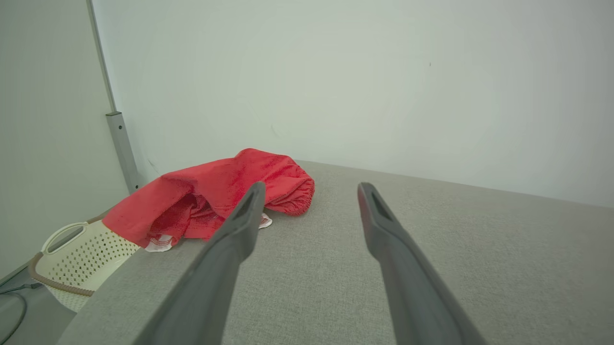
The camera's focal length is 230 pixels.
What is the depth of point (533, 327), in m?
0.218
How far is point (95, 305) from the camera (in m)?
0.233
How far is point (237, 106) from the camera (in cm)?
66.7
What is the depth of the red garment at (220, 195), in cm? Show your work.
True span: about 25.5 cm
Endpoints: (107, 226), (306, 173)
Span in pixels = sqrt((306 - 107)^2 + (226 - 173)^2) = 206 px
Depth = focal length * true span / span in pixels = 230 * 25.5 / 206 = 28.5 cm
